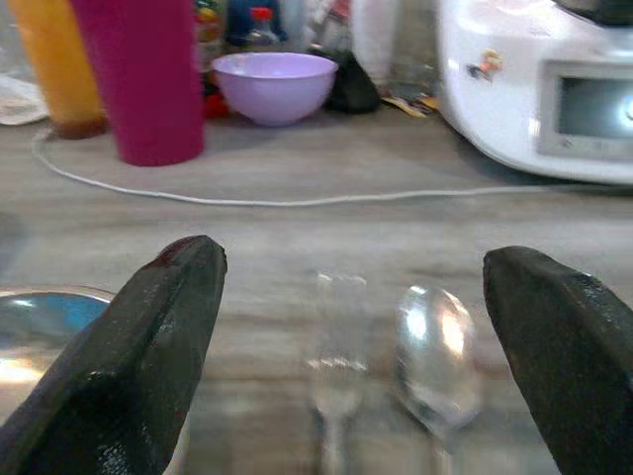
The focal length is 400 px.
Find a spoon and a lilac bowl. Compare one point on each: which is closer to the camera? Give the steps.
Spoon: pixel (438, 381), depth ~ 16.2 cm
Lilac bowl: pixel (273, 88), depth ~ 41.2 cm
Comparison: 16.2 < 41.2
Answer: spoon
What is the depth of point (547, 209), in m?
0.32
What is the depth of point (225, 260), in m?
0.11
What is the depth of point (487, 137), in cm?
34.0
